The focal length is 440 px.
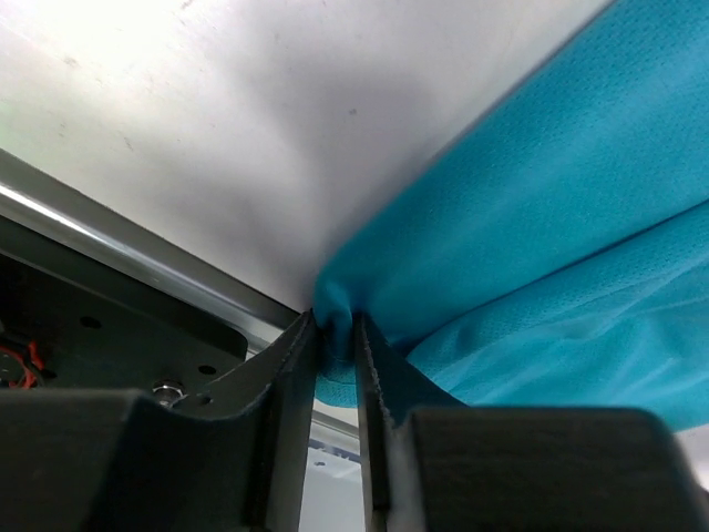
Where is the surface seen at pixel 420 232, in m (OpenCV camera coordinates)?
(0.018, -0.010, 0.114)

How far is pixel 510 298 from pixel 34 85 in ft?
0.434

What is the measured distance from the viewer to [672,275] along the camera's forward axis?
122 millimetres

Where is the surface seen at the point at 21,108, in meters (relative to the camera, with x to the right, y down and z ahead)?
(-0.073, -0.036, 0.095)

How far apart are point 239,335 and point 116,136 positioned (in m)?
0.078

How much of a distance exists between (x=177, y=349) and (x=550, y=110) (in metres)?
0.130

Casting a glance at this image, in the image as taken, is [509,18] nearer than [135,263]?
Yes

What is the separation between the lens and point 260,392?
0.078 meters

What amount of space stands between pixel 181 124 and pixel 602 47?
0.090m

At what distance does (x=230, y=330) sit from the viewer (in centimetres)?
15.2

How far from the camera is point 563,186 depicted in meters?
0.106

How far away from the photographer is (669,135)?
0.096m

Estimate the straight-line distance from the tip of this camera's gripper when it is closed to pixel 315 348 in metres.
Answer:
0.020

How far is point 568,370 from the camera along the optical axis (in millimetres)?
161

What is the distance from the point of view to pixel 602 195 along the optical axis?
10.8 centimetres

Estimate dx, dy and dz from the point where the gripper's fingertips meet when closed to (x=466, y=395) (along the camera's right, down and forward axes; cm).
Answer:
(4.9, 3.1, 1.6)

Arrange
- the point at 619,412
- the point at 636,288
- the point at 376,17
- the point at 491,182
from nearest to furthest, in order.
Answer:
the point at 619,412 < the point at 376,17 < the point at 491,182 < the point at 636,288

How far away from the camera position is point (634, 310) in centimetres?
14.0

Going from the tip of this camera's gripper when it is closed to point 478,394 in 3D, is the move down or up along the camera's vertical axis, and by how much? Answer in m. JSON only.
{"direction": "down", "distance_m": 0.030}

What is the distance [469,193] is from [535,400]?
0.109 m

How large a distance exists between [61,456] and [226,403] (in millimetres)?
41

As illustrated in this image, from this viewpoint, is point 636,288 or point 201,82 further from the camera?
point 636,288

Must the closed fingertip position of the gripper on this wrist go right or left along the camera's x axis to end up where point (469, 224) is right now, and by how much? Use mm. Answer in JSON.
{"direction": "right", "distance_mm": 36}

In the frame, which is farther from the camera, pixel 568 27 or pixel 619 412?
pixel 568 27

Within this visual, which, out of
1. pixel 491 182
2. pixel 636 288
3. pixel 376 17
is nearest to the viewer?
pixel 376 17

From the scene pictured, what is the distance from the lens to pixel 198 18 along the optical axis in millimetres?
83

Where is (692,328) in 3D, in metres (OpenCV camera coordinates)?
(0.116, 0.020, 0.146)
